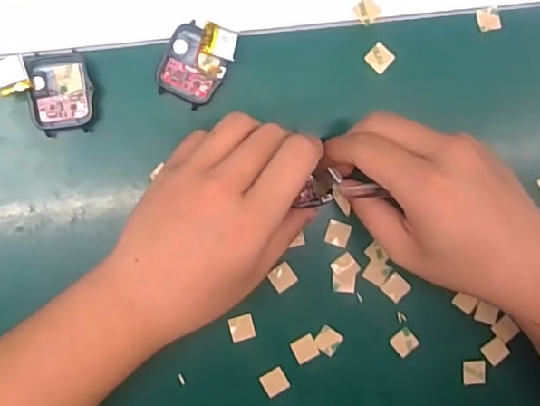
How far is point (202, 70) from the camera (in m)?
0.325
